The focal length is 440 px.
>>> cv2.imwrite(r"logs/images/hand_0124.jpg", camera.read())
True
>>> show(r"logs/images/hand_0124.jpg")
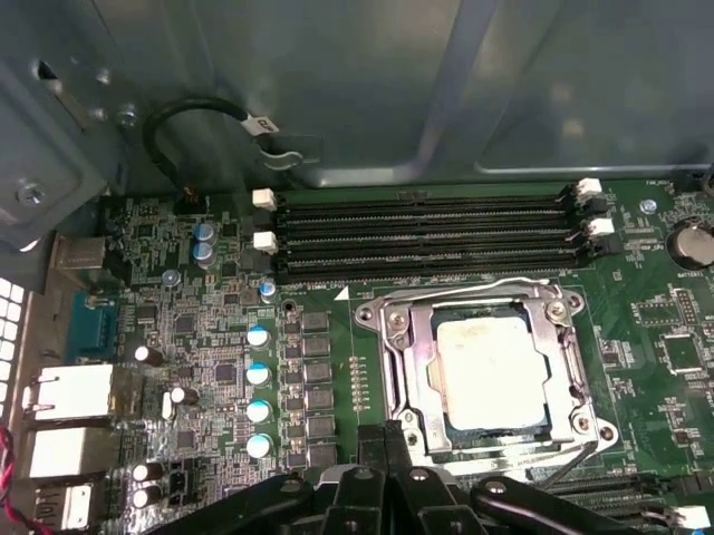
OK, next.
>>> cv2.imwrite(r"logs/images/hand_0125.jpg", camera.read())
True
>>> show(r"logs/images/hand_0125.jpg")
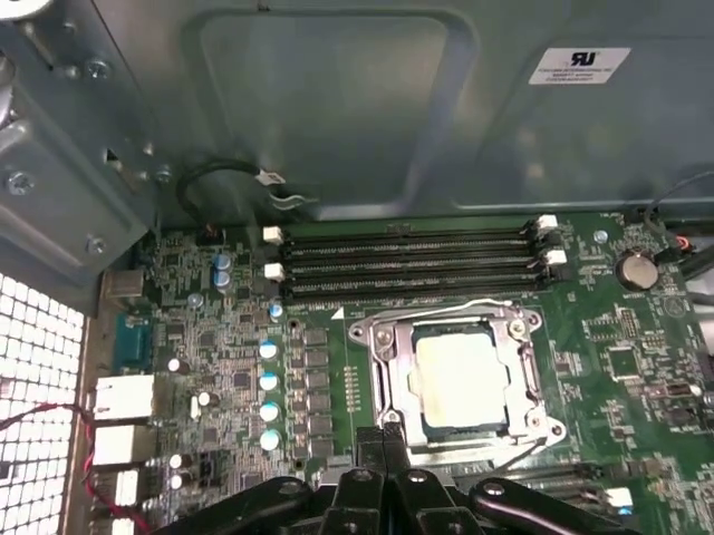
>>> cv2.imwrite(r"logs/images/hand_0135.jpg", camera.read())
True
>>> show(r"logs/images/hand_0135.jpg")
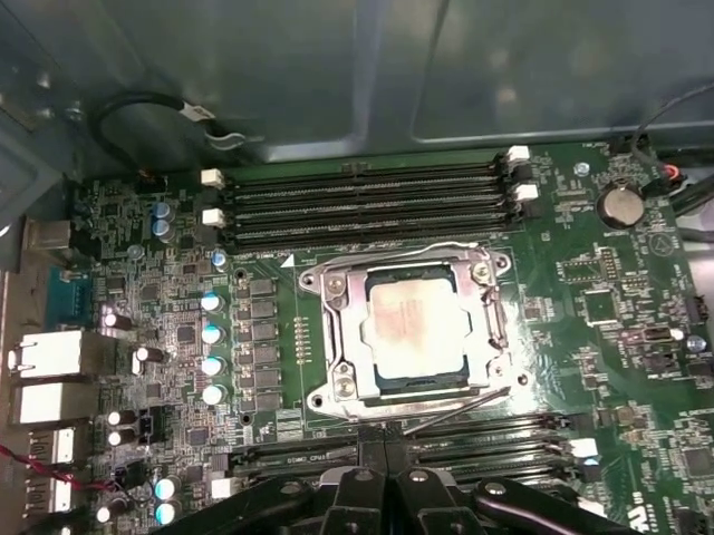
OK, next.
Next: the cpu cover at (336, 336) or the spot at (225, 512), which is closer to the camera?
The spot at (225, 512).
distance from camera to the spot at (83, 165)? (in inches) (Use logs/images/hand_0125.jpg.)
5.4 in.
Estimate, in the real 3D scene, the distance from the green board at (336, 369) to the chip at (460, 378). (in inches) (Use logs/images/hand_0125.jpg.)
2.4 in.
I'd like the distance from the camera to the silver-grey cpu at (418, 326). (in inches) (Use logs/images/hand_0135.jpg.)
7.9 in.
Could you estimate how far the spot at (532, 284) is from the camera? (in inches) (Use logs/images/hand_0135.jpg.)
8.4 in.
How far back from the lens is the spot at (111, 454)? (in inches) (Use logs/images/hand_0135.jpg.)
7.5 in.
